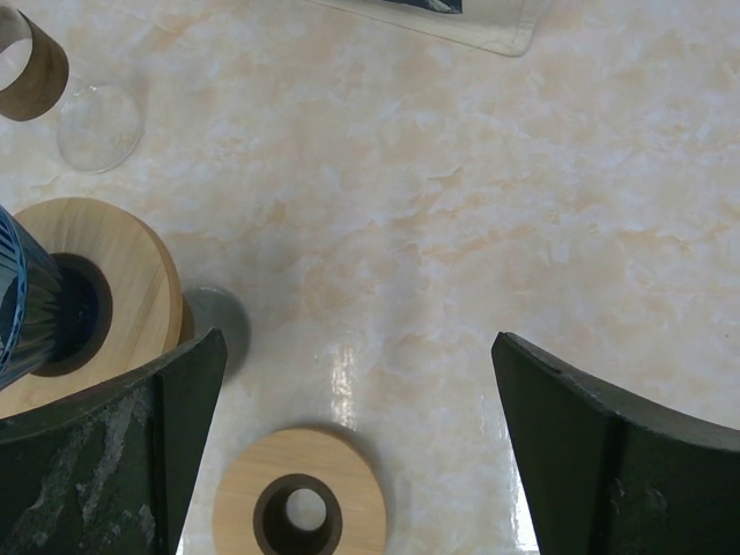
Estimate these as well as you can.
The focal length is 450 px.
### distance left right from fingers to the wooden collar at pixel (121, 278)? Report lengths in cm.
11.6cm left

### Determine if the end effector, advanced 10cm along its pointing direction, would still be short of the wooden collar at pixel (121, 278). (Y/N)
N

